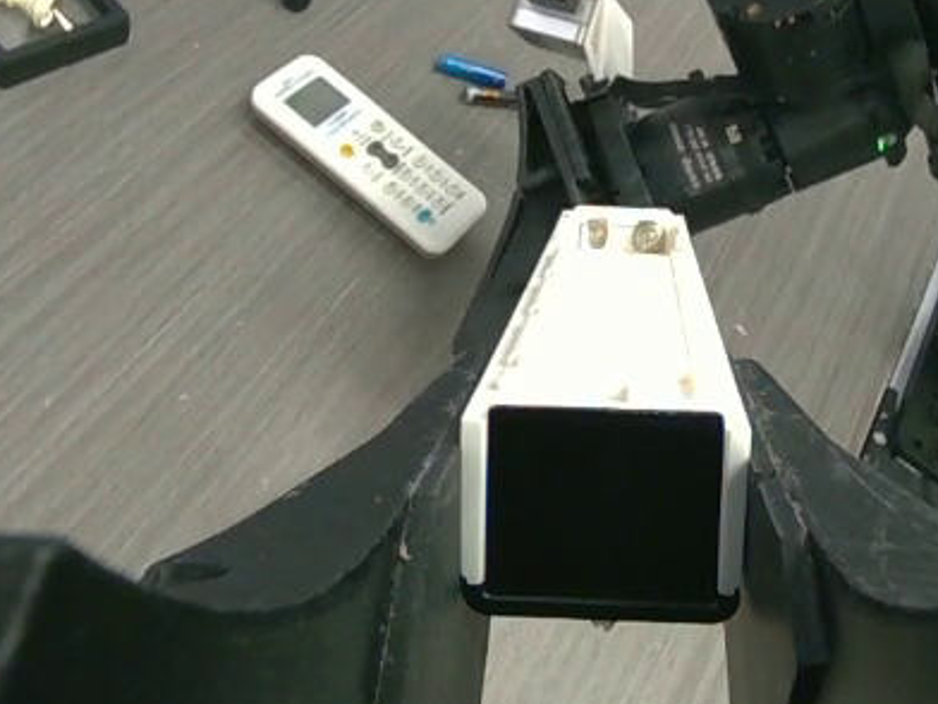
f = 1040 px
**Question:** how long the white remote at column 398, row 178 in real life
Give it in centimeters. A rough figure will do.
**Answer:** around 13 cm

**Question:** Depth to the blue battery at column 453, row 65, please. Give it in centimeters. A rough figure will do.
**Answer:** around 62 cm

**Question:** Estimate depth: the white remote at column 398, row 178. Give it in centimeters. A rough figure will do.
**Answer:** around 55 cm

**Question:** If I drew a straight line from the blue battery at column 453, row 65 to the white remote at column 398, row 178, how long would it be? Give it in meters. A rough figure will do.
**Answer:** around 0.11 m

